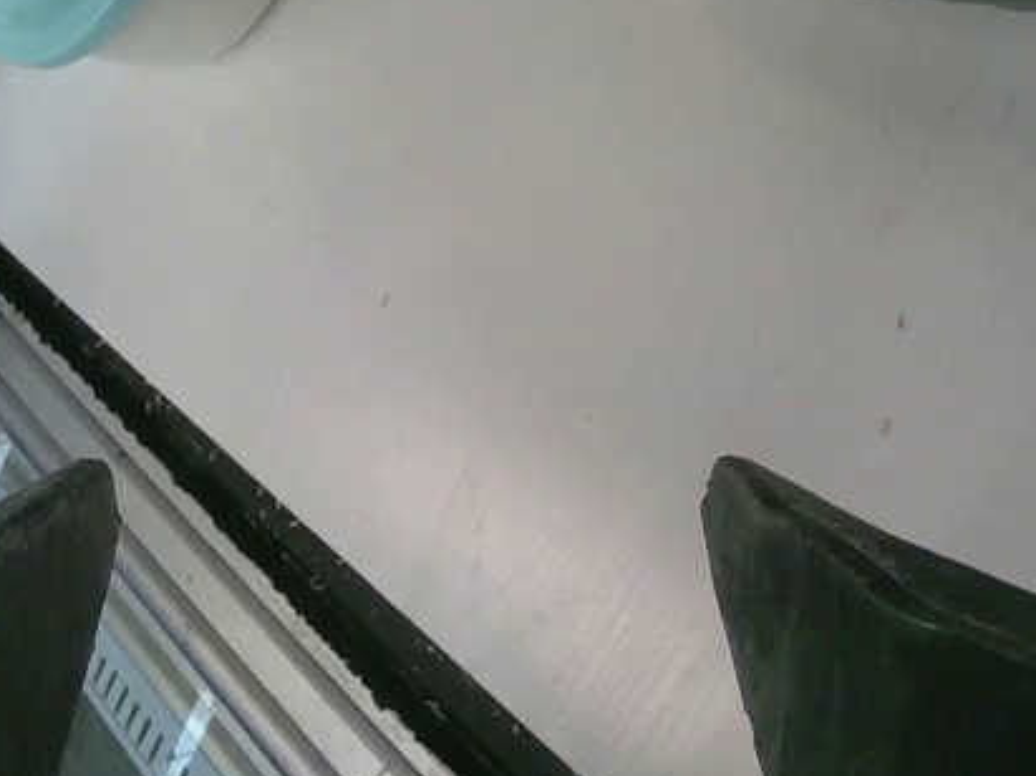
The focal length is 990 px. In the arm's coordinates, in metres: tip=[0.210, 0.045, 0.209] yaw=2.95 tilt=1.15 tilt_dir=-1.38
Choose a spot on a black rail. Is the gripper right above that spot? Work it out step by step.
Black rail: pixel (235, 545)
Spot straight below the gripper: (812, 479)
Error right in the image ~ -0.258 m
Error up in the image ~ -0.030 m
Image right, in the arm's axes = (cos(yaw), sin(yaw)) = (cos(2.95), sin(2.95)) = (-0.982, 0.190)
Image up, in the arm's axes = (-sin(yaw), cos(yaw)) = (-0.190, -0.982)
Move = error right * image right + error up * image up = -0.258 * (-0.982, 0.190) + (-0.030) * (-0.190, -0.982) = (0.259, -0.020) m
Goal = tip + move = (0.210, 0.045) + (0.259, -0.020) = (0.469, 0.025) m
Length of the move = sqrt(0.259**2 + (-0.020)**2) = 0.260 m
Lined up (within 0.02 m)? 0.260 >= 0.02, so no
